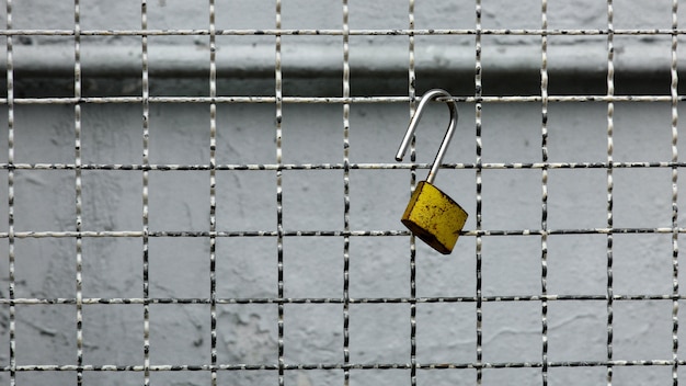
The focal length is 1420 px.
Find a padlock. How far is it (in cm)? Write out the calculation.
Pixel: (429, 196)
Edge pixels: (429, 91), (435, 249)
Size in the image = √((435 - 429)² + (249 - 91)²) = 158 px
Real size ≈ 7.7 cm
Depth = focal length · real size / size in the image = 1420 · 7.7 / 158 = 69.2 cm
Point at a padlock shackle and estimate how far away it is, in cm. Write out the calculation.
Pixel: (416, 121)
Edge pixels: (426, 181), (439, 89)
Size in the image = √((439 - 426)² + (181 - 89)²) = 93 px
Real size ≈ 4.6 cm
Depth = focal length · real size / size in the image = 1420 · 4.6 / 93 = 70.2 cm
